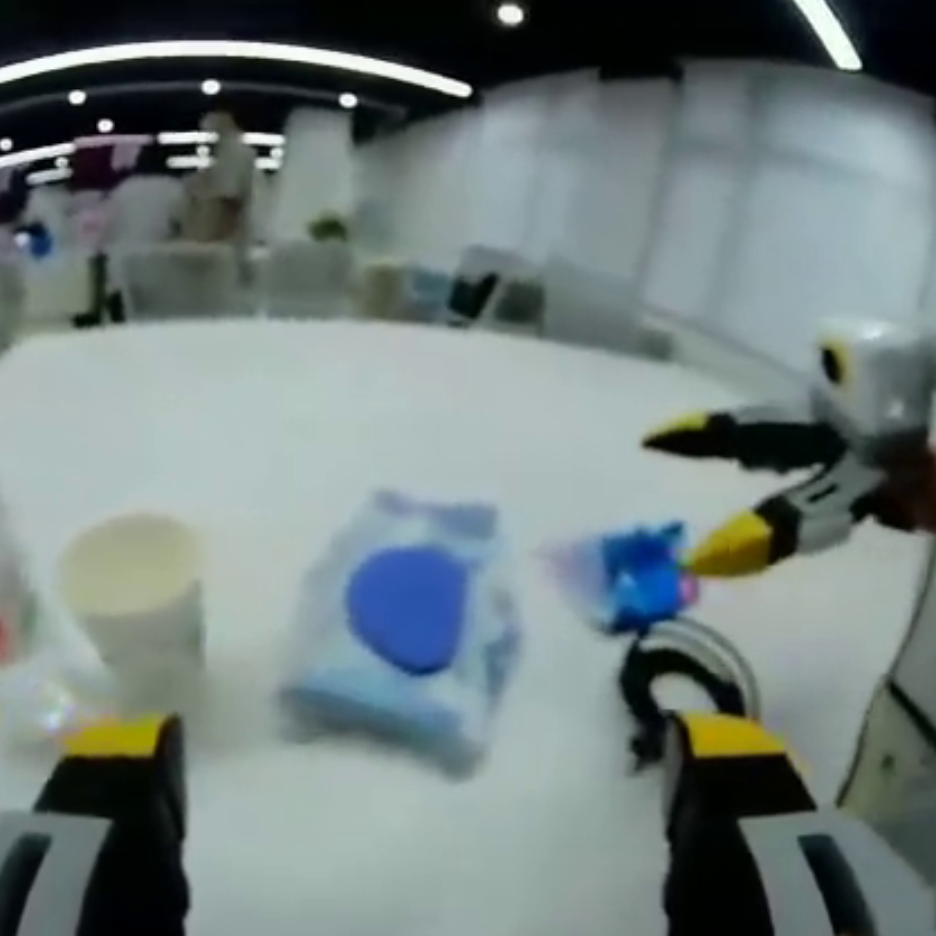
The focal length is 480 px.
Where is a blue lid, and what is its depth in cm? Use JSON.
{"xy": [402, 591], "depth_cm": 30.2}
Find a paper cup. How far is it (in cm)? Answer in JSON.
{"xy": [129, 573], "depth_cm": 17.8}
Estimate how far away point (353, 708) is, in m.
0.216
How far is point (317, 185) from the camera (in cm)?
444.1
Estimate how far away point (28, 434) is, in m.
0.403
